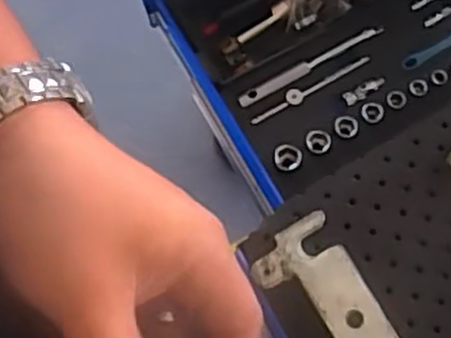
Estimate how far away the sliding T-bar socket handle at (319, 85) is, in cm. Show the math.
Opposite edges: (249, 120), (370, 59)
Physical size ≈ 10.8 cm
Apparent size = √((370 - 249)² + (120 - 59)²) = 136 px
Focal length ≈ 700 px
Distance = focal length × physical size / apparent size = 700 × 10.8 / 136 = 55.6 cm
